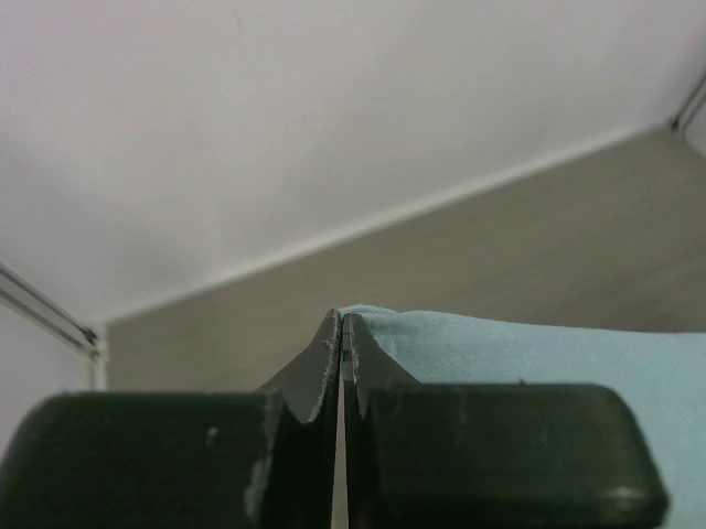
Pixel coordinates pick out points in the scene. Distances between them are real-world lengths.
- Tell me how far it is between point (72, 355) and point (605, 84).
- 96.4 centimeters
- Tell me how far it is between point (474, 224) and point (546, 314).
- 19.5 centimeters
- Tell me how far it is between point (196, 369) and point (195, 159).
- 30.4 centimeters
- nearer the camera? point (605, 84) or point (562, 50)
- point (562, 50)
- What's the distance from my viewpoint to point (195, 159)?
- 53.5 centimeters
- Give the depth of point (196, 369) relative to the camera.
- 63.6 centimeters
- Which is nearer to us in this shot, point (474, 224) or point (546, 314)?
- point (546, 314)
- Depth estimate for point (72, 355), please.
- 66.5 centimeters
